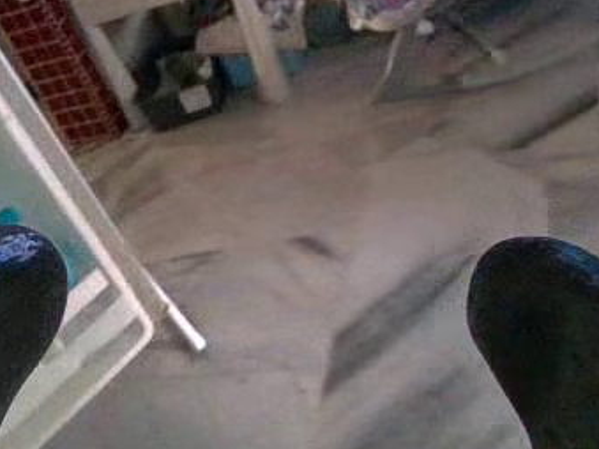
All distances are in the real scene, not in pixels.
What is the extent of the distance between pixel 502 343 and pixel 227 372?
3.508ft

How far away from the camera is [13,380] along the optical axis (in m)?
0.090

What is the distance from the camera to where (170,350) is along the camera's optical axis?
3.967 ft

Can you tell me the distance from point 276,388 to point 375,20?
2.506ft

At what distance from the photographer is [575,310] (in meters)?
0.084

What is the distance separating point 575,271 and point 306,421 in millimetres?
979

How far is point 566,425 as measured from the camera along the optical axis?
8.8 cm

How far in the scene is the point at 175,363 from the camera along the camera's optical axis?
1.183 m

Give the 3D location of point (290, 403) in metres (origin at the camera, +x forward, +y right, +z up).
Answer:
(1.055, -0.015, -0.259)

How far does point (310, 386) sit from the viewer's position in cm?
106.9

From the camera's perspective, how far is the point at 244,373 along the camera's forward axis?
1.123 m

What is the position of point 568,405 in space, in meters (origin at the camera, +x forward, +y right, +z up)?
(0.087, 0.030, -0.021)

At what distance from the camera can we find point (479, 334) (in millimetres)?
106

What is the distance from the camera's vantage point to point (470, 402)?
0.980 m

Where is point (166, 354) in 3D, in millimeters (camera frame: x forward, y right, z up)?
(1205, -224, -219)
